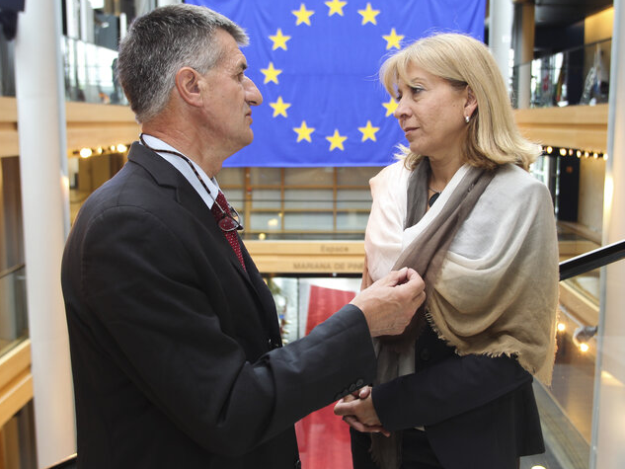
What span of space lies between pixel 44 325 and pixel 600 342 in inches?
213

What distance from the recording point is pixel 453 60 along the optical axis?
67.2 inches

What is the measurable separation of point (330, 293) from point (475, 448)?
12.4 meters

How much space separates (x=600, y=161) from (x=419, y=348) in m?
11.0

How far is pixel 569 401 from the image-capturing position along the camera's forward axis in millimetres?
4950

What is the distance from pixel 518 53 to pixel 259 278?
1352 cm

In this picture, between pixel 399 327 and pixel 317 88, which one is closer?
pixel 399 327

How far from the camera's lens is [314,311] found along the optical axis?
13239mm

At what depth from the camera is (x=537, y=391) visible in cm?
234

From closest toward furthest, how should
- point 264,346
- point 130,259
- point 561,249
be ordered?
point 130,259 → point 264,346 → point 561,249

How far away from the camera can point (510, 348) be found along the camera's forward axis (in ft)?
5.15

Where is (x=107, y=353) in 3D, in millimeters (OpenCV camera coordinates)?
(-350, 204, 1209)

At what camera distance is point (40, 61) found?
657 cm

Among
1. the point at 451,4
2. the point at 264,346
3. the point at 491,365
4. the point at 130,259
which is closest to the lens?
the point at 130,259

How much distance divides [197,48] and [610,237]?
610 cm

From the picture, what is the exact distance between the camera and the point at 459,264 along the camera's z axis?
1.57 m

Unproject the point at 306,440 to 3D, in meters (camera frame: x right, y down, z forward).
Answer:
(-0.03, 0.93, 3.17)

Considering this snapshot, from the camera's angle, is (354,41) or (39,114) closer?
(39,114)

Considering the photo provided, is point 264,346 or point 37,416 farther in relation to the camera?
point 37,416

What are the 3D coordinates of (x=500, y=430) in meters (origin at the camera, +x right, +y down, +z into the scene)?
(0.45, 0.47, 1.67)

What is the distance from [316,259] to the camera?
13.2 meters

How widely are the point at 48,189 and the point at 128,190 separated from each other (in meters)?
6.13

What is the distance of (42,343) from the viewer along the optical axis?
7.19 m
